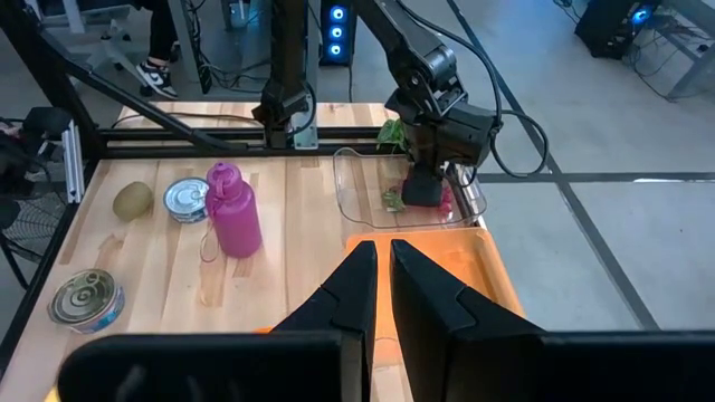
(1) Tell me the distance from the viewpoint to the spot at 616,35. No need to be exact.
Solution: 284 centimeters
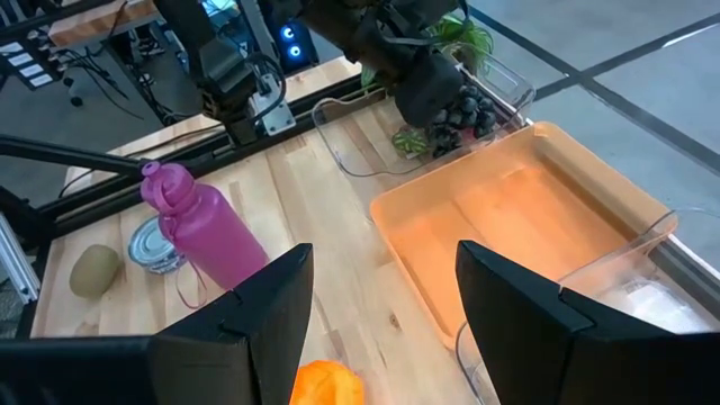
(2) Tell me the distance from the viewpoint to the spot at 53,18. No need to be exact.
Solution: 128 centimeters
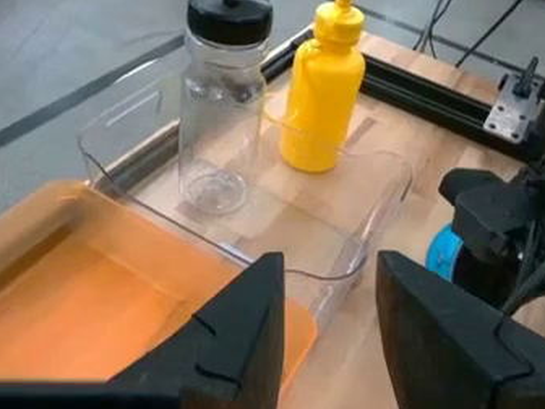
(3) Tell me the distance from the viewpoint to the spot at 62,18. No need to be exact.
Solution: 250 centimeters
